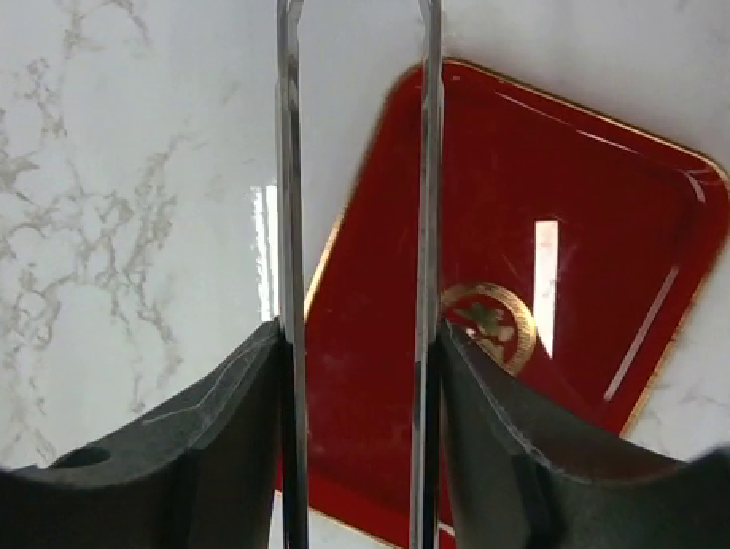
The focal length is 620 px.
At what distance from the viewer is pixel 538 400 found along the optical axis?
3.87 inches

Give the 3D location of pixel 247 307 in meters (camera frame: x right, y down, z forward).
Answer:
(-0.063, 0.018, 0.336)

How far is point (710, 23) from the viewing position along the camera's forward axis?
27.5cm

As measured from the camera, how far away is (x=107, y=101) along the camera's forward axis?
1.064 ft

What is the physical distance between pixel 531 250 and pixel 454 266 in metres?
0.039

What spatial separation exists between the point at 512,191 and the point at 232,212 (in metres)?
0.144

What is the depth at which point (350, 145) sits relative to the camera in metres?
0.310

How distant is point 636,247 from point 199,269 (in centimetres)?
22.4

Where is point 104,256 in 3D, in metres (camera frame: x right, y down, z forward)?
(-0.144, -0.010, 0.343)

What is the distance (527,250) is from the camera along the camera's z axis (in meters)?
0.306

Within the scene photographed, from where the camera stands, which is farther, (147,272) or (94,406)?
(94,406)

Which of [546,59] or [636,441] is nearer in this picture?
[546,59]

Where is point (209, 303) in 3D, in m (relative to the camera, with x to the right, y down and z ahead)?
(-0.084, 0.015, 0.339)

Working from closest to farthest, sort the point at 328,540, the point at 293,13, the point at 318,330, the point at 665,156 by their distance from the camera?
the point at 665,156 → the point at 293,13 → the point at 318,330 → the point at 328,540

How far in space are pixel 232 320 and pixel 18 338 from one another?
132mm

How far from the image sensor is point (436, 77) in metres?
0.285

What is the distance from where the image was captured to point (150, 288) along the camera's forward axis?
342 millimetres

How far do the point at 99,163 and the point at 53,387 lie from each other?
0.445 ft

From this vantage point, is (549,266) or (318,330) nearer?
(549,266)

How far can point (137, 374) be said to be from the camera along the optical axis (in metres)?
0.354

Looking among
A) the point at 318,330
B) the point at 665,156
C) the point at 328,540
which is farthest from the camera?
the point at 328,540

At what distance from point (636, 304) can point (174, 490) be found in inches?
11.19

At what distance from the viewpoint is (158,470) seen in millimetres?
64
